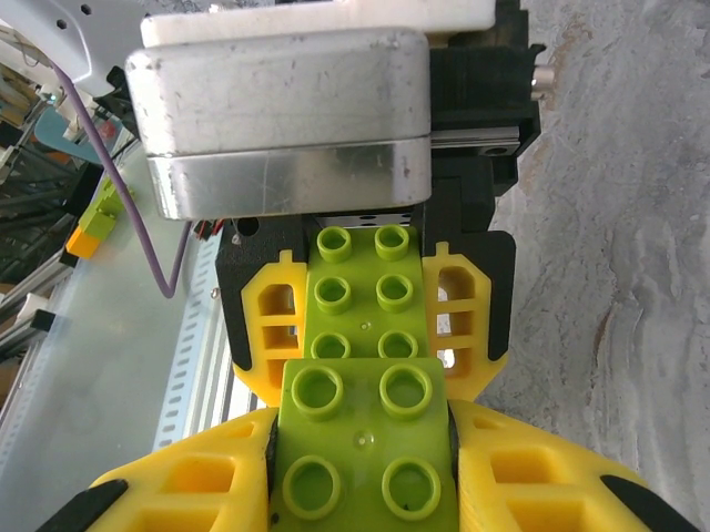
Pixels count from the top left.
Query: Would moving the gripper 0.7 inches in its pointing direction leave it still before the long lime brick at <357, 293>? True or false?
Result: True.
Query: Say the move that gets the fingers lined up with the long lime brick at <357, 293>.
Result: 0.0 inches to the left, then 0.7 inches up.
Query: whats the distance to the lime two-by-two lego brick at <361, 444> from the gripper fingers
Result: 0.7 inches.
